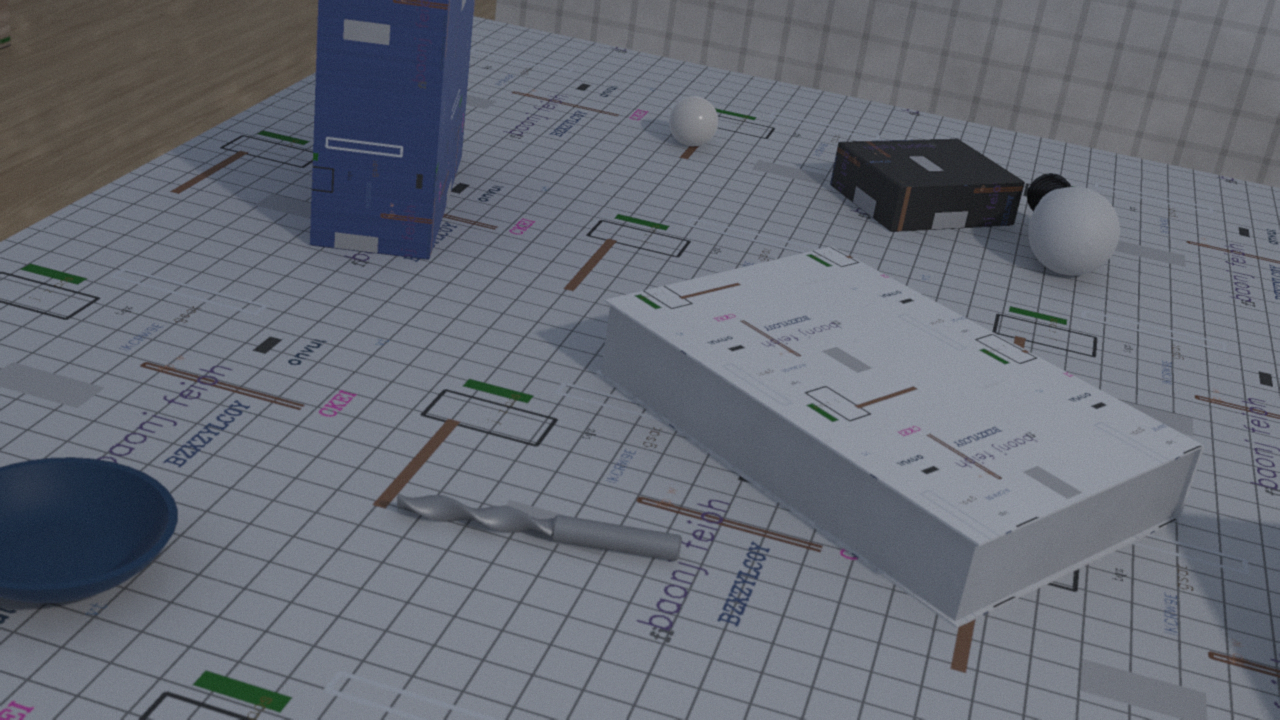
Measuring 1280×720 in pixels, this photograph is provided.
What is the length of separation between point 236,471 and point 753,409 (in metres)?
0.196

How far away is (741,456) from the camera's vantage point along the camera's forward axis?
619mm

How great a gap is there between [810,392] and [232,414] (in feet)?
0.741

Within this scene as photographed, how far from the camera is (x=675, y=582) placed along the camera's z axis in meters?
0.550

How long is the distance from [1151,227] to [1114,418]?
34.4 cm

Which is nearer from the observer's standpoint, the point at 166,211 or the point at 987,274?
the point at 166,211

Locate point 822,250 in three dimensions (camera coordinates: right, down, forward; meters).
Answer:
(0.087, -0.052, 0.743)

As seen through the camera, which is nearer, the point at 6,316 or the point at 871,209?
the point at 6,316

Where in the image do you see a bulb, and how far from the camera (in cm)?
(1070,226), 82.1 cm

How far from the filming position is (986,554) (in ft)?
1.779

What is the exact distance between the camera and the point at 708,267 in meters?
0.797

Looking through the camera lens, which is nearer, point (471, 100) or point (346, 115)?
point (346, 115)

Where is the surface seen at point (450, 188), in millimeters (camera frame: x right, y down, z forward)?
(-101, -91, 835)

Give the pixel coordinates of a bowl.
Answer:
(78, 527)

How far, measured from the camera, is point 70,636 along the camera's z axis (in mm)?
483

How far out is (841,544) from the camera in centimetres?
58.3

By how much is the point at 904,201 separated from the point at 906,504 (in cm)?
34.3

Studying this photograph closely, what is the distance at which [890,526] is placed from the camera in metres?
0.564

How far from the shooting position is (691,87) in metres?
1.062
